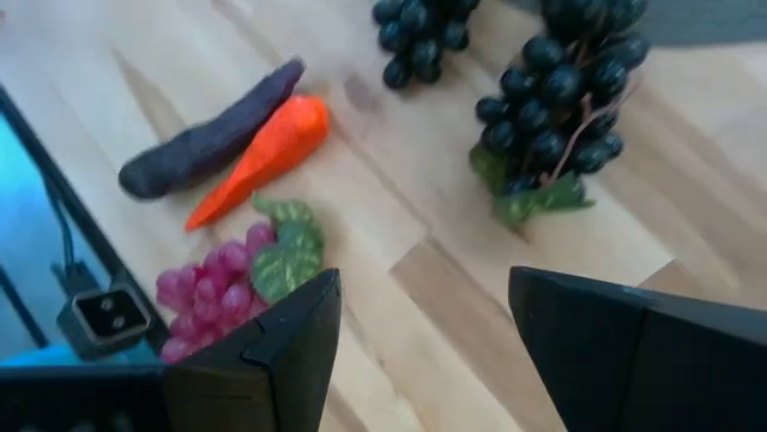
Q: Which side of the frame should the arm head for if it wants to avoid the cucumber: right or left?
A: right
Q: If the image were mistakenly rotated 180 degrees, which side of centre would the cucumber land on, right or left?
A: right
